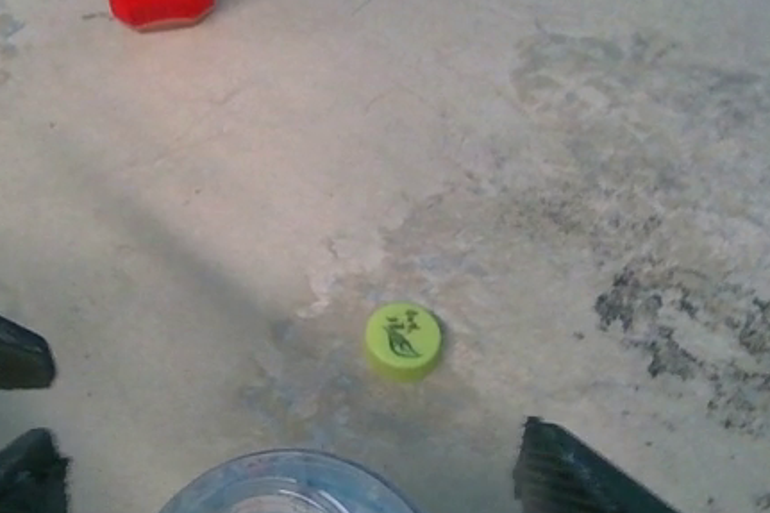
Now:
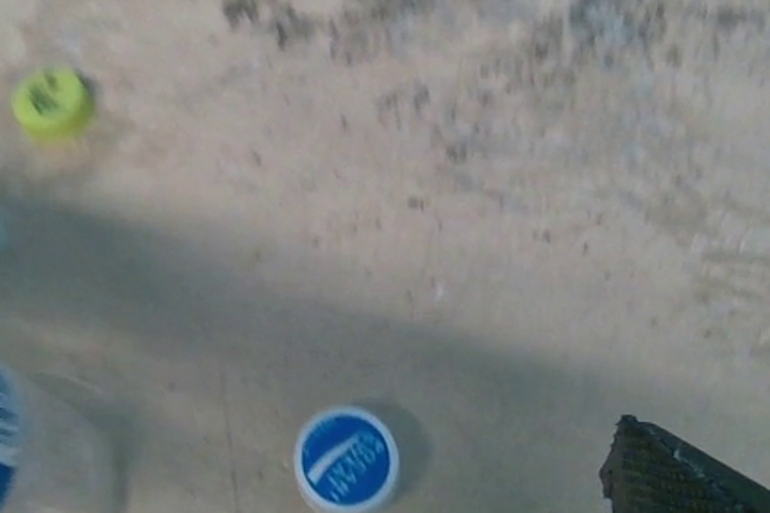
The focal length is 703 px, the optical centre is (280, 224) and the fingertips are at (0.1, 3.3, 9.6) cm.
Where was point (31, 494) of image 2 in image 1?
out of view
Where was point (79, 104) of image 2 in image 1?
[432, 355]
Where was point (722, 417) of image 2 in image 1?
out of view
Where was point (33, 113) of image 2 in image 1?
[384, 344]
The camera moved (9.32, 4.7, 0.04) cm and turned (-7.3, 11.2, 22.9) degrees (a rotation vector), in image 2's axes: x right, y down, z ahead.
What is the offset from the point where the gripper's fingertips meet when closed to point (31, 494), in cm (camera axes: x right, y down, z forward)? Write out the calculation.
In image 1: out of view, so can't triangulate
Depth ≈ 15.4 cm
Right of the camera = (x − centre x) × depth ÷ focal length = (31 − 280) × 15.4 ÷ 703 = -5.5 cm
Down from the camera = (y − centre y) × depth ÷ focal length = (494 − 224) × 15.4 ÷ 703 = 5.9 cm
From the fingertips = (right, down, depth) − fingertips = (-5.5, 5.9, 15.4) − (0.1, 3.3, 9.6) = (-5.6, 2.6, 5.8) cm
If I closed now, would that point be between the fingertips? no
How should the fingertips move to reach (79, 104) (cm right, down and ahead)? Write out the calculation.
In image 1: (432, 355)
Lens distortion: small
Without the rotation = (432, 355) rotated by (7.3, -11.2, -22.9) degrees = (315, 224)
Parallax in x = 315 − 79 = 236 px
Pixels from centre = 315 − 280 = 35 px
Depth = (focal length × move right − pixels from centre × move ahead) ÷ parallax = (703 × 9.32 − 35 × 0.04) ÷ 236 = (6551.96 − 1.4) ÷ 236 = 6550.56 ÷ 236 = 27.8 cm
Right of the camera = (x − centre x) × depth ÷ focal length = (79 − 280) × 27.8 ÷ 703 = -7.9 cm
Down from the camera = (y − centre y) × depth ÷ focal length = (104 − 224) × 27.8 ÷ 703 = -4.7 cm
From the fingertips = (right, down, depth) − fingertips = (-7.9, -4.7, 27.8) − (0.1, 3.3, 9.6) = (-8.0, -8.0, 18.2) cm
If I closed now, would that point be between the fingertips? no
